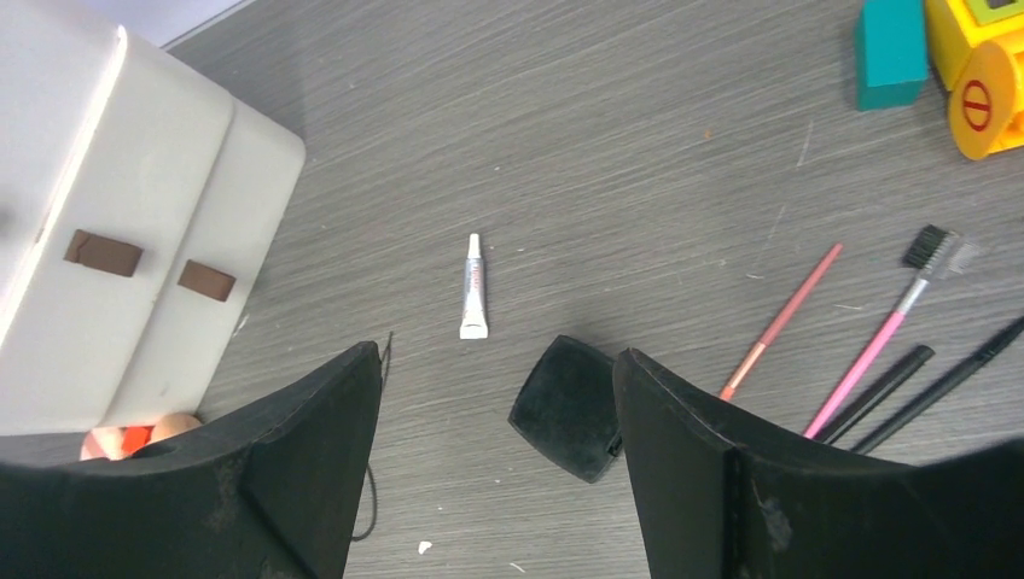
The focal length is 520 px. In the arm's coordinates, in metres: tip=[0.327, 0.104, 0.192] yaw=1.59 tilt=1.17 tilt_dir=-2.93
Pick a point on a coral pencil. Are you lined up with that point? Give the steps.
Coral pencil: at (815, 276)
Spot straight below the gripper: (623, 395)
Offset right in the picture ≈ 0.107 m
Offset up in the picture ≈ 0.059 m
Picture right, in the arm's axes = (cos(yaw), sin(yaw)) = (cos(1.59), sin(1.59)) = (-0.019, 1.000)
Picture up, in the arm's axes = (-sin(yaw), cos(yaw)) = (-1.000, -0.019)
Move = offset right × picture right + offset up × picture up = 0.107 × (-0.019, 1.000) + 0.059 × (-1.000, -0.019) = (-0.061, 0.106) m
Target = tip + move = (0.327, 0.104) + (-0.061, 0.106) = (0.266, 0.210) m
Length of the move = √((-0.061)² + 0.106²) = 0.122 m
Lined up (within 0.02 m)? 0.122 ≥ 0.02, so no
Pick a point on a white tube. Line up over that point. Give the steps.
White tube: at (475, 320)
Spot straight below the gripper: (623, 395)
Offset right in the picture ≈ -0.093 m
Offset up in the picture ≈ 0.052 m
Picture right, in the arm's axes = (cos(yaw), sin(yaw)) = (cos(1.59), sin(1.59)) = (-0.019, 1.000)
Picture up, in the arm's axes = (-sin(yaw), cos(yaw)) = (-1.000, -0.019)
Move = offset right × picture right + offset up × picture up = -0.093 × (-0.019, 1.000) + 0.052 × (-1.000, -0.019) = (-0.050, -0.094) m
Target = tip + move = (0.327, 0.104) + (-0.050, -0.094) = (0.277, 0.010) m
Length of the move = √((-0.050)² + (-0.094)²) = 0.106 m
Lined up already (within 0.02 m)? 0.106 ≥ 0.02, so no
